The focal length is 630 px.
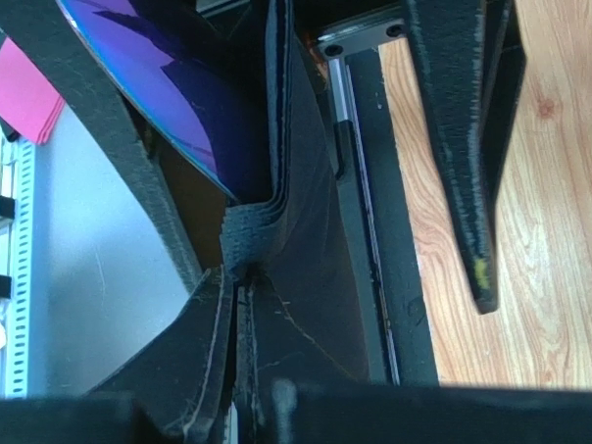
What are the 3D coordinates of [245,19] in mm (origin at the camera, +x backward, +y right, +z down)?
(-160, -13, -52)

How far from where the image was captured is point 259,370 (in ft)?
0.28

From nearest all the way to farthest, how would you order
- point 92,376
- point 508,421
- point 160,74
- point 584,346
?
point 508,421 < point 160,74 < point 584,346 < point 92,376

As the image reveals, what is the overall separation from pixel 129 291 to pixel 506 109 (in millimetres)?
552

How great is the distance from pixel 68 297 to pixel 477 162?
670mm

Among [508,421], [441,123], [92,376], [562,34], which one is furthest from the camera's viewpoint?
[92,376]

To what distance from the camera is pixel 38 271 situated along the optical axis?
0.78 m

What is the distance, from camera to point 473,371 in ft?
1.50

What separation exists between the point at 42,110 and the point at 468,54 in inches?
31.10

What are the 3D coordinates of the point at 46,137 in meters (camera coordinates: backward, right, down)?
(-0.828, -0.340, -0.115)

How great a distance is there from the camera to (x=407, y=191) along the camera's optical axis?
1.695 feet

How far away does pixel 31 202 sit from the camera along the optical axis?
806 mm

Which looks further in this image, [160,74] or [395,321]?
[395,321]

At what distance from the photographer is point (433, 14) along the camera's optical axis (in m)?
0.14

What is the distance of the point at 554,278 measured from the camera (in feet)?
1.45

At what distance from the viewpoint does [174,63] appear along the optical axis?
0.12 m

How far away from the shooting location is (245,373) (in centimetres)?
8.8

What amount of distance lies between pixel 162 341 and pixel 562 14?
1.535 feet

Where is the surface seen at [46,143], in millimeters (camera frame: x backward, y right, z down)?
(-828, -340, -107)

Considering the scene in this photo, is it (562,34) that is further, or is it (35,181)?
(35,181)

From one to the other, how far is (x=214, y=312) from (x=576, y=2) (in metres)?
0.46

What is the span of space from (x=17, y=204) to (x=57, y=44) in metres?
0.74

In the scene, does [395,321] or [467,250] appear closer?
[467,250]
